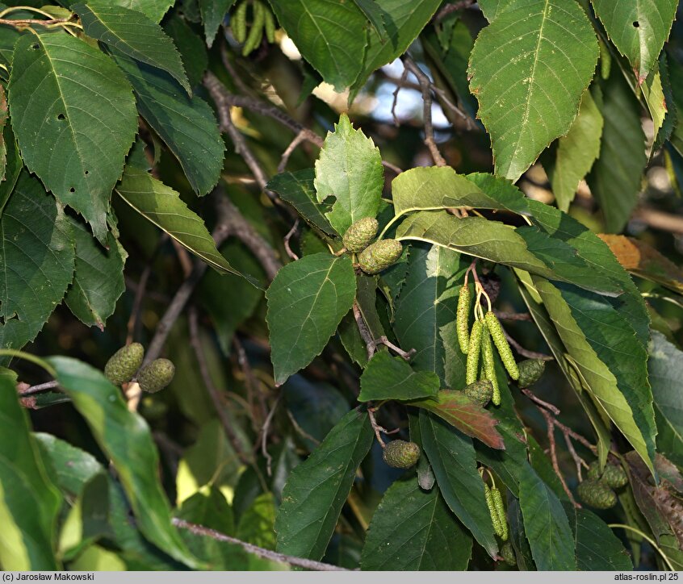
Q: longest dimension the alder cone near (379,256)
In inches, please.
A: I'd guess 0.8 inches.
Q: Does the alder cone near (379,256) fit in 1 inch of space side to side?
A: yes
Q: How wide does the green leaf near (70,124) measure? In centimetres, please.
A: 5.2 centimetres, roughly.
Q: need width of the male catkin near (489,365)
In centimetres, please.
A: I'd put it at 0.6 centimetres.
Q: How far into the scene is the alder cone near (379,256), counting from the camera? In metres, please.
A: It's 0.479 metres away.
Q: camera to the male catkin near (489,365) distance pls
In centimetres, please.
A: Approximately 50.9 centimetres.
